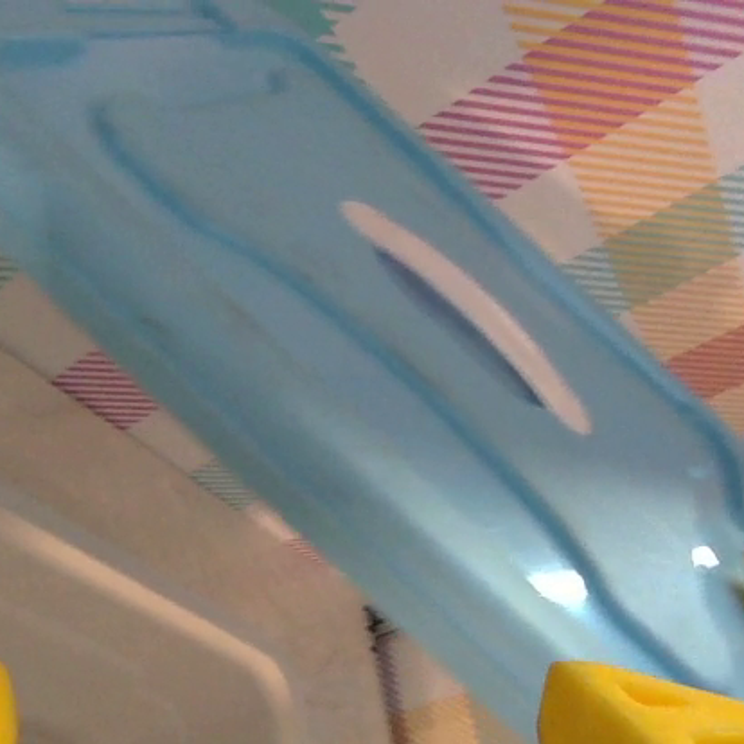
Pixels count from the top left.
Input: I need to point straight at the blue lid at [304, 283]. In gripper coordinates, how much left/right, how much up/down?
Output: right by 8 millimeters; up by 25 millimeters
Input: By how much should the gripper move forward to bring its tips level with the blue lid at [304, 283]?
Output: 124 millimeters
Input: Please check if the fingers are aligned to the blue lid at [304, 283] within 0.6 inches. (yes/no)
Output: no
